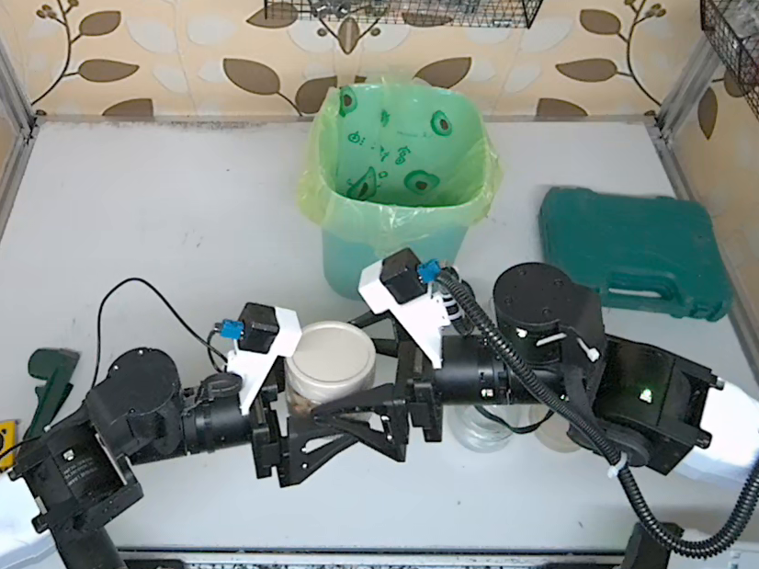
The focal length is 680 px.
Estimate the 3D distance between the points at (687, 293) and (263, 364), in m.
0.686
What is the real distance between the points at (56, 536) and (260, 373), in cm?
19.5
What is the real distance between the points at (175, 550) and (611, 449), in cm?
53.8
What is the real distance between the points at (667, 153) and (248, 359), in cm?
99.2
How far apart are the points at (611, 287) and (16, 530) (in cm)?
80.7
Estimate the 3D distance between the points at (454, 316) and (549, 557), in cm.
43.9
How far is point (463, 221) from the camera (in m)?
0.782
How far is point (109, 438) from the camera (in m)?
0.510
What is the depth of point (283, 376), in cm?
65.3
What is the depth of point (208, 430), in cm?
57.2
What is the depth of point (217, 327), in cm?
54.4
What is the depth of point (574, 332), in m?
0.456
